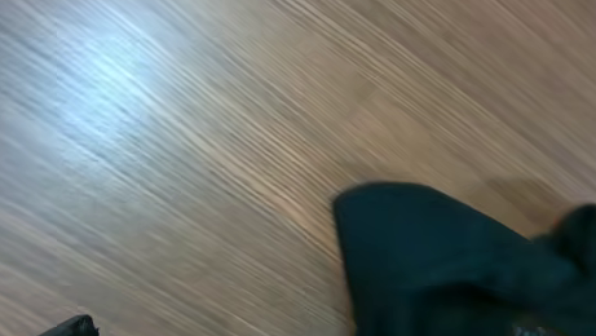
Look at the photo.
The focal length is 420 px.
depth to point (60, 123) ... 222 millimeters
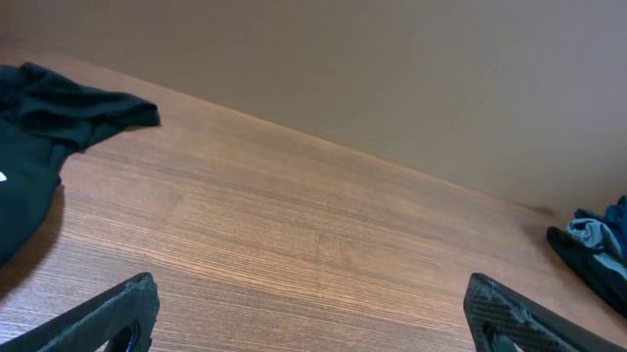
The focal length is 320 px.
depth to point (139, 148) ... 398 millimeters
